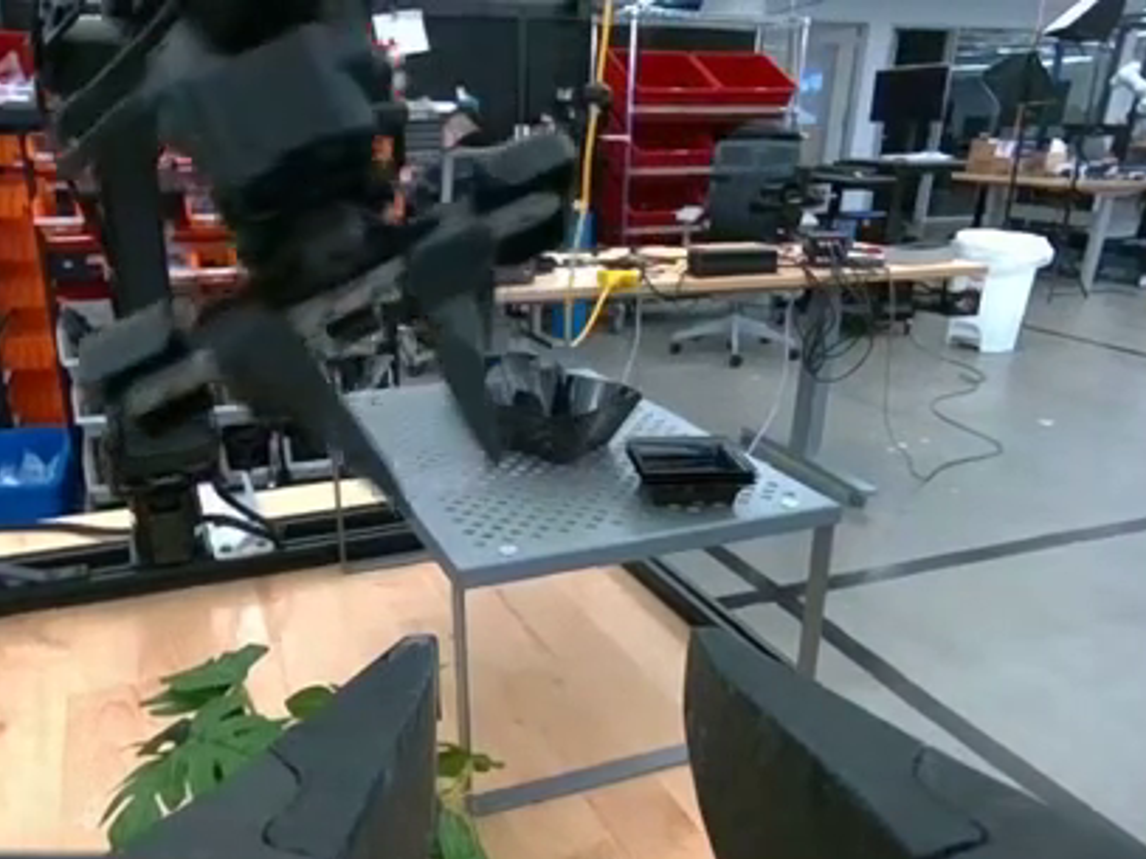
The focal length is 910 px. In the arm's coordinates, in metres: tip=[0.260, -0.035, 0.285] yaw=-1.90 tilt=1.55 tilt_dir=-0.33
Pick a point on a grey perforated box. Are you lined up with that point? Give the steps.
Grey perforated box: at (603, 508)
Going straight down, the gripper lands: below the picture
Gap right in the picture ~ 0.061 m
Gap up in the picture ~ 0.381 m
Picture right, in the arm's axes = (cos(yaw), sin(yaw)) = (cos(-1.90), sin(-1.90)) = (-0.323, -0.946)
Picture up, in the arm's axes = (-sin(yaw), cos(yaw)) = (0.946, -0.323)
Move = gap right * picture right + gap up * picture up = 0.061 * (-0.323, -0.946) + 0.381 * (0.946, -0.323) = (0.341, -0.181) m
Goal = tip + move = (0.260, -0.035) + (0.341, -0.181) = (0.601, -0.216) m
Length of the move = sqrt(0.341**2 + (-0.181)**2) = 0.386 m
Lined up (within 0.02 m)? 0.386 >= 0.02, so no
